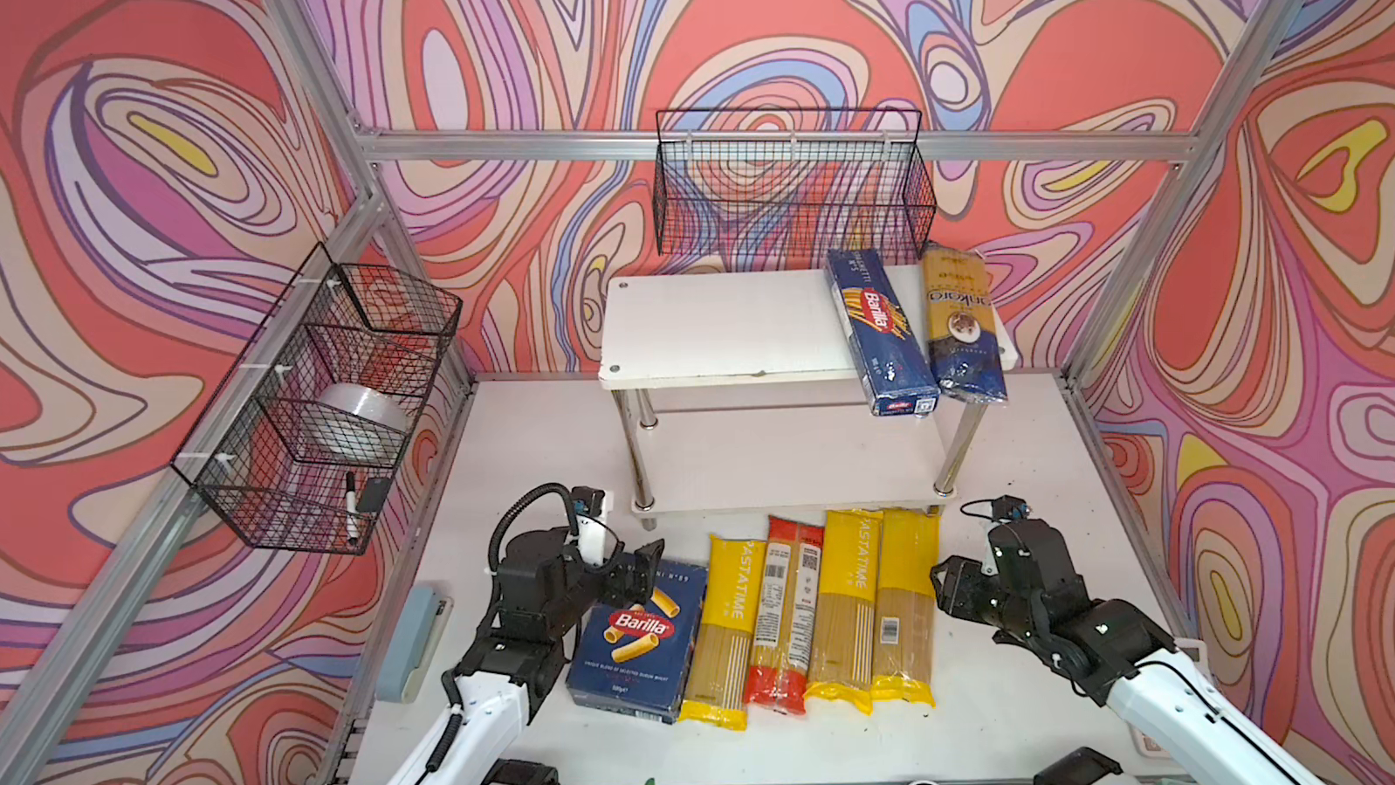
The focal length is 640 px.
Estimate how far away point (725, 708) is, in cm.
82.2
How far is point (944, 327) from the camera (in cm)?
77.0
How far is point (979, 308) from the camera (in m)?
0.80
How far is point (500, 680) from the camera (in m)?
0.58
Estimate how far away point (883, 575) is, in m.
0.95
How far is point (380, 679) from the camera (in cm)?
82.2
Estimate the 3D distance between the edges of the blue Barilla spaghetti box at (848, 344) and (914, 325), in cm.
8.3
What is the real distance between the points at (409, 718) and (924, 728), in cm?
67.1
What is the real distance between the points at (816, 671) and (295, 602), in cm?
67.2
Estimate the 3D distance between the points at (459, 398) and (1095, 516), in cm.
117.2
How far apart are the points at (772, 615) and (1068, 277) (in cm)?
78.8
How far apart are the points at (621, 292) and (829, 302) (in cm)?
27.7
